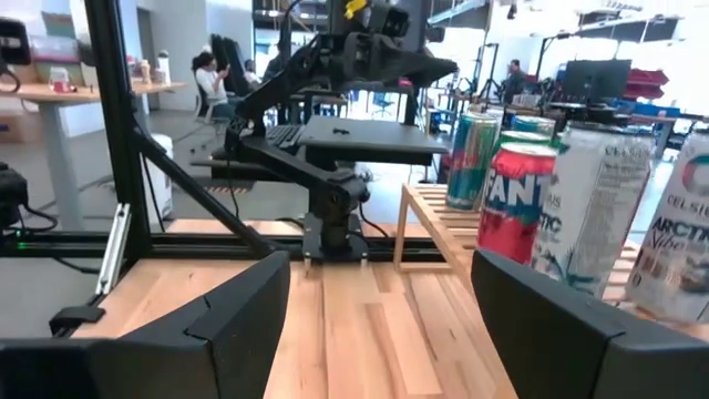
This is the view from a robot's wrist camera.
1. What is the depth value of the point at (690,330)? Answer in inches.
11.6 inches
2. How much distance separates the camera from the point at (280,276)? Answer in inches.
3.6 inches
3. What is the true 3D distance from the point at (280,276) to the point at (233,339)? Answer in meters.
0.026 meters
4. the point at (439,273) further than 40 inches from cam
Nope
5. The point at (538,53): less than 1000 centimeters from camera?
Yep
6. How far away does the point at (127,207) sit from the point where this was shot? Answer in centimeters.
60.7 centimeters
